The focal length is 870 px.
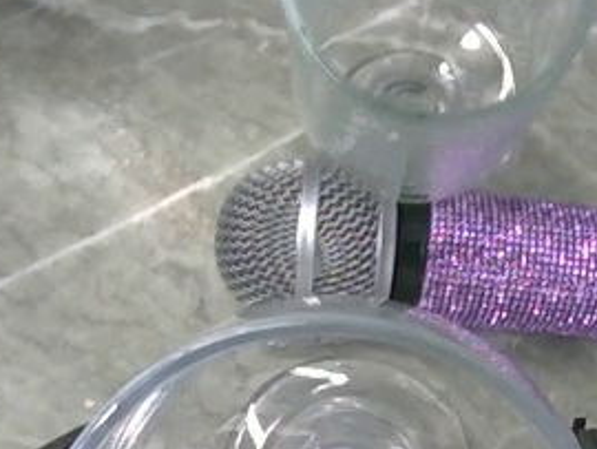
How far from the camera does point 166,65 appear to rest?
1.005ft

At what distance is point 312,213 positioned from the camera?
243 millimetres

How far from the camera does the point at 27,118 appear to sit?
304 millimetres

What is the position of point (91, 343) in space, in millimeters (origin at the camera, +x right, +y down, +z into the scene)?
(-67, 39, 287)

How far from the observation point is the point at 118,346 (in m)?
0.286

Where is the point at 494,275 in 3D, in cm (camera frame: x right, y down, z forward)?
(5.5, 1.4, 24.4)

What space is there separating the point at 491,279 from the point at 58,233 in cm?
14.3

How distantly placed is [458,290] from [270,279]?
53 millimetres

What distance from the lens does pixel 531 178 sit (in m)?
0.294

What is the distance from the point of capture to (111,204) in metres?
0.297

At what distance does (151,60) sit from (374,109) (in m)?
0.142

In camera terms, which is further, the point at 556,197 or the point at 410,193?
the point at 556,197

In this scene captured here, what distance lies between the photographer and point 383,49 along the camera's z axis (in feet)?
0.962

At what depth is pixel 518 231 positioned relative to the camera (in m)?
0.248

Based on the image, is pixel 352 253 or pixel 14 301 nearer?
pixel 352 253

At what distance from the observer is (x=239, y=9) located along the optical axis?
310 millimetres

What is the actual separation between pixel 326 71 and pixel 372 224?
72 mm

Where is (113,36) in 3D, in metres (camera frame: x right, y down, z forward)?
(-0.061, -0.062, 0.309)

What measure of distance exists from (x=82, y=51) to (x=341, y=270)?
0.128m

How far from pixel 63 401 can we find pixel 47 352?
0.017m
